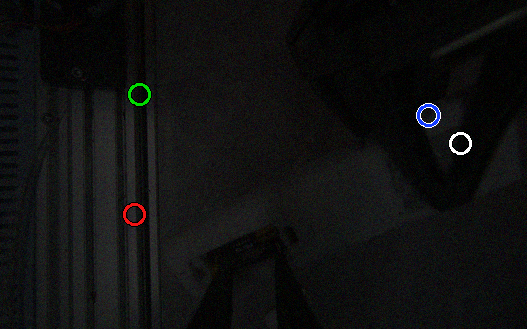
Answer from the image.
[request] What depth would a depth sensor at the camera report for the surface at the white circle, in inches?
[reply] approximately 3.1 inches
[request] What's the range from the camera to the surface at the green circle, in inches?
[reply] approximately 8.4 inches
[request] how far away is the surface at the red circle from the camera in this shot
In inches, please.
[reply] approximately 8.1 inches
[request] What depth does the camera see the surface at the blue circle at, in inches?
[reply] approximately 3.1 inches
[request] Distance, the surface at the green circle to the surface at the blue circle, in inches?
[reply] approximately 10.0 inches
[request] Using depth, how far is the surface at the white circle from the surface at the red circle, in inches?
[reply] approximately 10.4 inches
